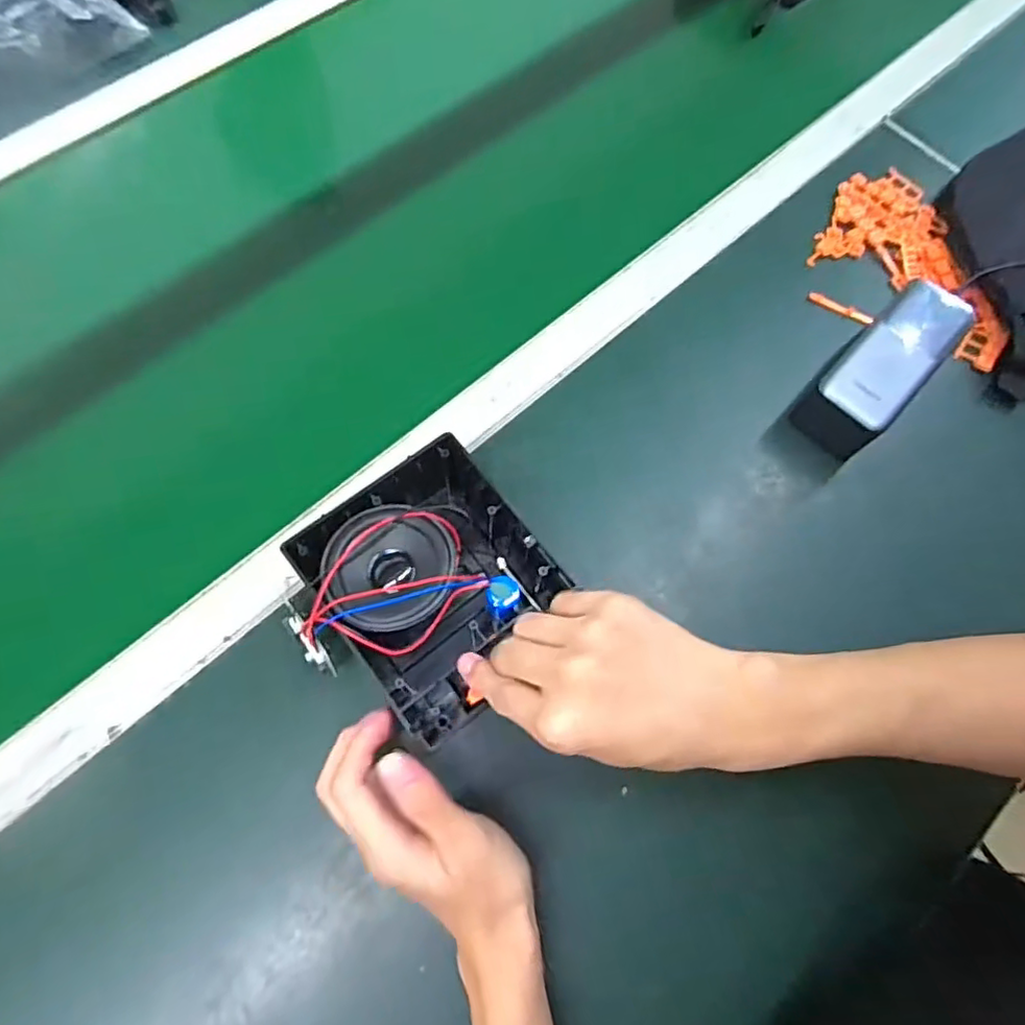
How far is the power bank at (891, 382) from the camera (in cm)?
45.3
